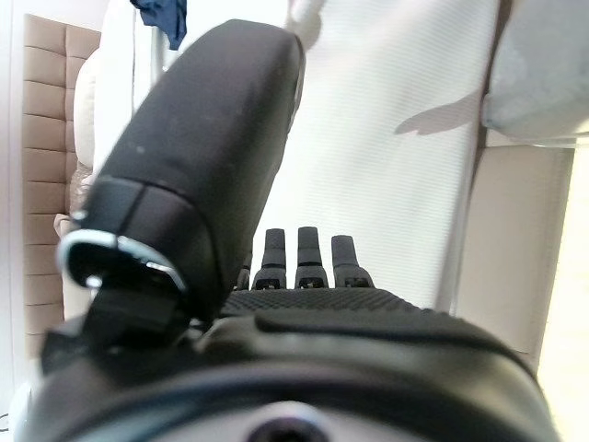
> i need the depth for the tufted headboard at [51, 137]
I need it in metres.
I'd estimate 1.968 m.
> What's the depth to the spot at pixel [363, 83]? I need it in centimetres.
It's about 31.1 cm away.
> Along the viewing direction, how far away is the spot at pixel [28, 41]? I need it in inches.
71.2 in or so.
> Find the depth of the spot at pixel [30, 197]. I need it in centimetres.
The spot at pixel [30, 197] sits about 193.9 cm away.
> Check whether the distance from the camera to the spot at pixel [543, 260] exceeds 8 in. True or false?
true
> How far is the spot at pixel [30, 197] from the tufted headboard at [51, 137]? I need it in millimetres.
About 432 mm, straight-line.
